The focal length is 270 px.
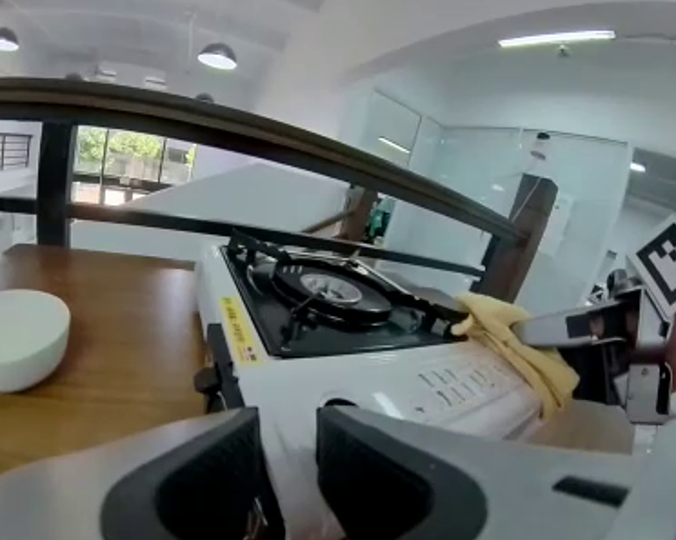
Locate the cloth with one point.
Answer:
(546, 370)

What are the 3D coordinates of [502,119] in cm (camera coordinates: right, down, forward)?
(212.0, -186.6, 307.6)

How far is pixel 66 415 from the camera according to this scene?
0.118 metres

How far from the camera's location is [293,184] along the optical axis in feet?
7.355

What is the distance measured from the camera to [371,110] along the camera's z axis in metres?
3.362

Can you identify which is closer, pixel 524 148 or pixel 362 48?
pixel 362 48

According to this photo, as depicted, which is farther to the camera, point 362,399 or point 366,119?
point 366,119

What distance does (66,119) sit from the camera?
0.296 m

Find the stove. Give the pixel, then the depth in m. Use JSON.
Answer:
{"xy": [326, 308], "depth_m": 0.226}

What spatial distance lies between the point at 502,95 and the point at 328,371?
4203 mm

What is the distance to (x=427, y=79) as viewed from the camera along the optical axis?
11.035ft

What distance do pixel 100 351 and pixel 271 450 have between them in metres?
0.205

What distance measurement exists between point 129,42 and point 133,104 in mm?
6059

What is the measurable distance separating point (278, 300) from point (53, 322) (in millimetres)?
184

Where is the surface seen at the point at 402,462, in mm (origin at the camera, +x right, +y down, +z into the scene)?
(19, 51, 65)

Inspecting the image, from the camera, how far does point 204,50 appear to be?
8.841 feet

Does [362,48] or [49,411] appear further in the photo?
[362,48]

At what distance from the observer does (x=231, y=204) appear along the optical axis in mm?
1997

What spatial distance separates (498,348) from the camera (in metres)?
0.246
